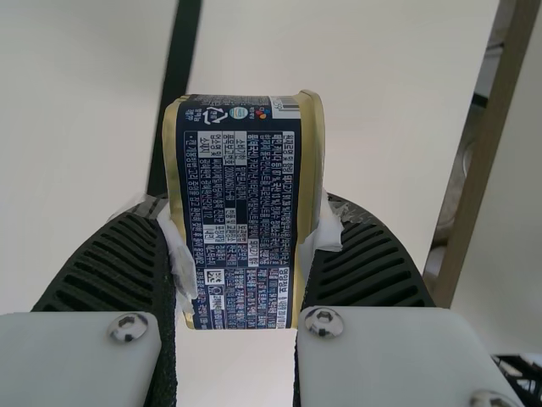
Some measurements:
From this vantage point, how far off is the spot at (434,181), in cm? I'd estimate 39.7 cm.
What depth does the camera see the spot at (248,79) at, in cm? 29.4 cm or so.
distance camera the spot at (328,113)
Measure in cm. Approximately 32.5 cm.
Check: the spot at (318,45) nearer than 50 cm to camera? Yes
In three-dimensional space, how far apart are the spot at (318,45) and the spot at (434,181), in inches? 8.4 in
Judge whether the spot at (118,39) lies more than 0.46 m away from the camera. No
